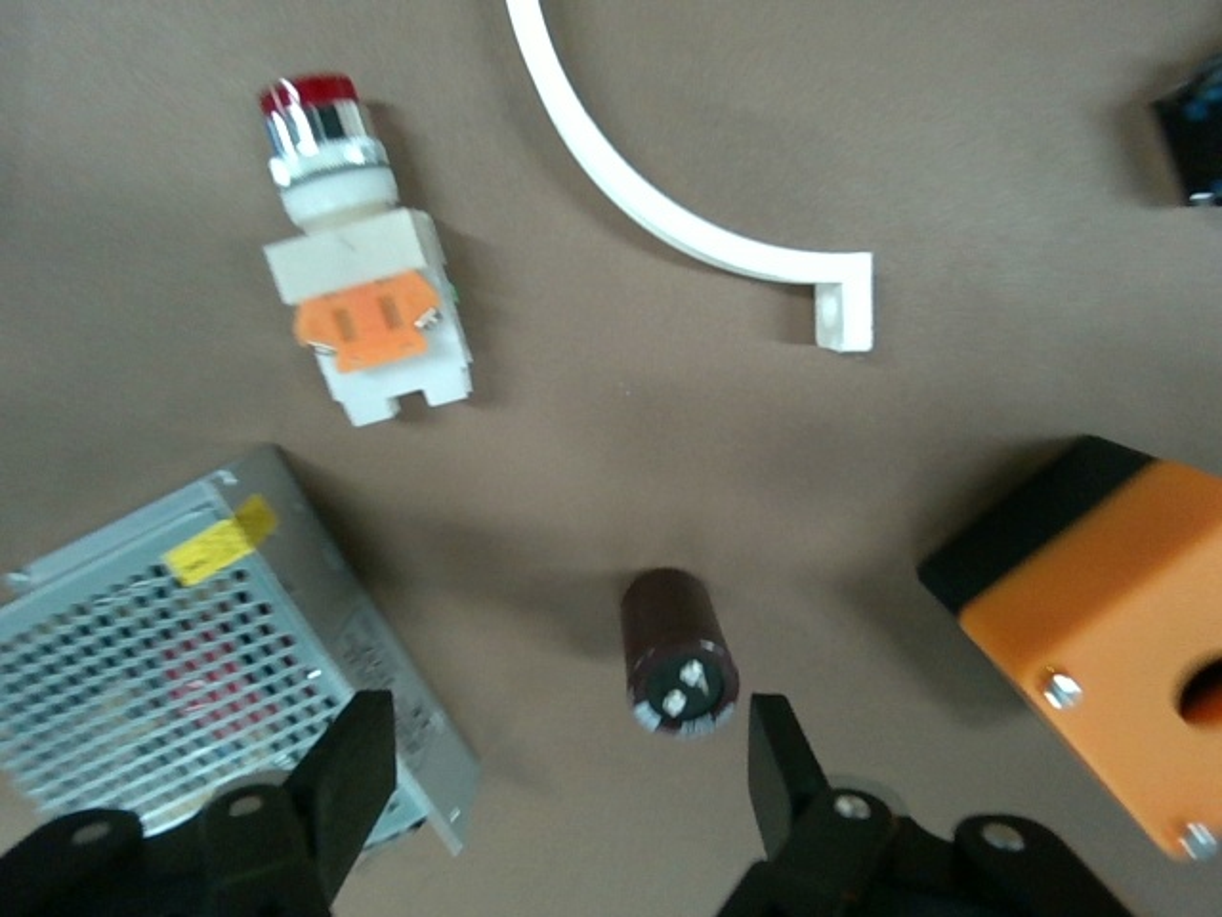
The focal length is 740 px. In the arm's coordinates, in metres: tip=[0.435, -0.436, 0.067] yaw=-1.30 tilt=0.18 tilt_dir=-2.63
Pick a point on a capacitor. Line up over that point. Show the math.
Capacitor: pixel (676, 654)
Spot straight below the gripper: (574, 608)
Error right in the image ≈ 0.026 m
Error up in the image ≈ 0.008 m, after correcting for the viewing angle (in raw pixels, the point is below the landing spot)
Image right, in the arm's axes = (cos(yaw), sin(yaw)) = (cos(-1.30), sin(-1.30)) = (0.267, -0.964)
Image up, in the arm's axes = (-sin(yaw), cos(yaw)) = (0.964, 0.267)
Move = error right × image right + error up × image up = 0.026 × (0.267, -0.964) + 0.008 × (0.964, 0.267) = (0.015, -0.023) m
New position = tip + move = (0.435, -0.436) + (0.015, -0.023) = (0.450, -0.459) m
Distance to move = √(0.015² + (-0.023)²) = 0.027 m
Lined up before moving (within 0.02 m)? 0.027 ≥ 0.02, so no
